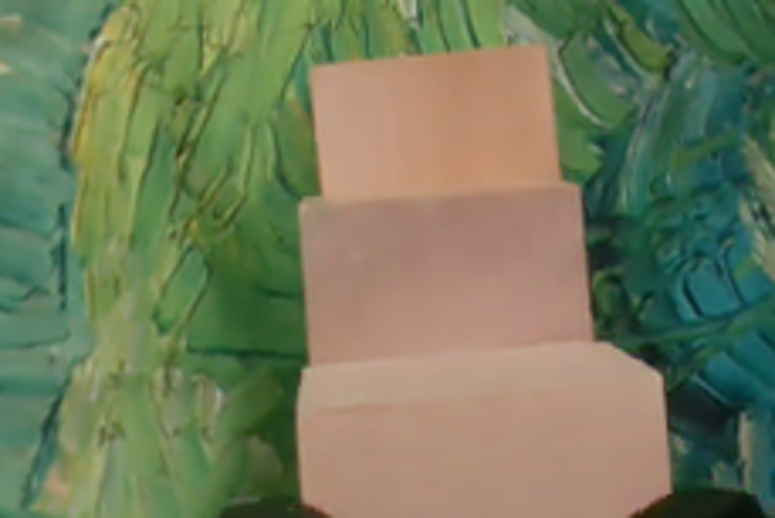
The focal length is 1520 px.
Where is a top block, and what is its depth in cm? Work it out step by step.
Position in the image: (431, 120)
Endpoints: (315, 136), (551, 114)
Span in pixels = √((551 − 315)² + (136 − 114)²) = 237 px
Actual span ≈ 5.6 cm
Distance from the camera = focal length × actual span / span in pixels = 1520 × 5.6 / 237 = 35.9 cm
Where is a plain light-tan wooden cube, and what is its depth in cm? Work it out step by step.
Position in the image: (448, 272)
Endpoints: (307, 282), (587, 263)
Span in pixels = √((587 − 307)² + (282 − 263)²) = 281 px
Actual span ≈ 5.5 cm
Distance from the camera = focal length × actual span / span in pixels = 1520 × 5.5 / 281 = 29.8 cm
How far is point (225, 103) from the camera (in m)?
0.41
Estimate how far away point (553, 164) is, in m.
0.36
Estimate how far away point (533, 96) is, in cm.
36.4
